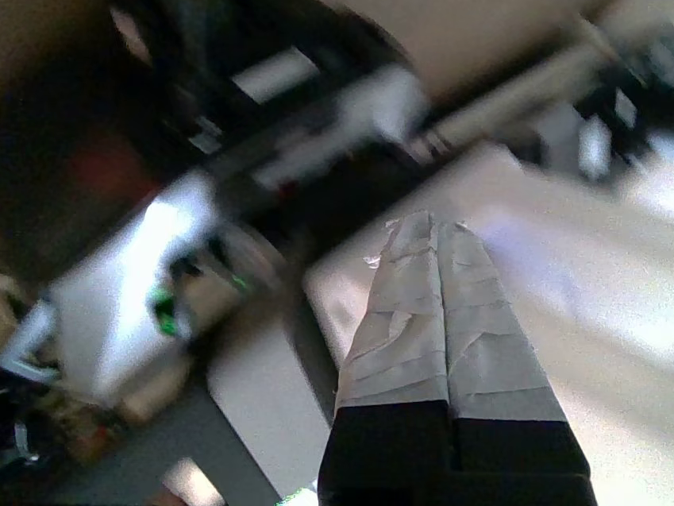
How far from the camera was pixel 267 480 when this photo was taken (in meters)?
0.334

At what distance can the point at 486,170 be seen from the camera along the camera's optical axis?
14.39 inches

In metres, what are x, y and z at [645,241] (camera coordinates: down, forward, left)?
(-0.007, 0.286, -0.181)

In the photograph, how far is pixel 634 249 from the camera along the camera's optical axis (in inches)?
11.23

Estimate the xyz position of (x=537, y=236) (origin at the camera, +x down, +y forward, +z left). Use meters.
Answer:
(-0.010, 0.312, -0.125)

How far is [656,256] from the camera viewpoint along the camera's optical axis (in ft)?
0.913

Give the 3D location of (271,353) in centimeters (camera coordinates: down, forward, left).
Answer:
(5.7, 29.6, 3.6)

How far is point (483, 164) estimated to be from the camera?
0.373 m

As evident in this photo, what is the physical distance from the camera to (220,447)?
0.310m

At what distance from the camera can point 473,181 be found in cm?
36.1

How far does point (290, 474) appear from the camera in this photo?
339mm

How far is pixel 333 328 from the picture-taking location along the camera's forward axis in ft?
1.090

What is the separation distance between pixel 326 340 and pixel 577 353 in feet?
0.514
